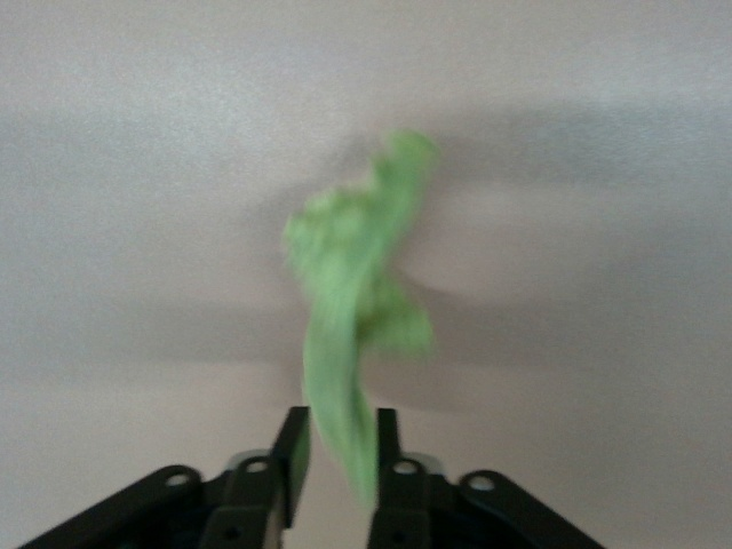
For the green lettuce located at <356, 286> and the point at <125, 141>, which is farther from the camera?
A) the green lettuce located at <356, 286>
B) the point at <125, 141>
B) the point at <125, 141>
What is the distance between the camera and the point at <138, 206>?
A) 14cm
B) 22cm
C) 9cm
B) 22cm
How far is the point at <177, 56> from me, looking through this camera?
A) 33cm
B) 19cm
B) 19cm
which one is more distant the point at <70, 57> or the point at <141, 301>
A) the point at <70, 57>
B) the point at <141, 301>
B) the point at <141, 301>
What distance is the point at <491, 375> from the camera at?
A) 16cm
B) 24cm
B) 24cm
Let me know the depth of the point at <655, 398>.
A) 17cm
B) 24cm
B) 24cm
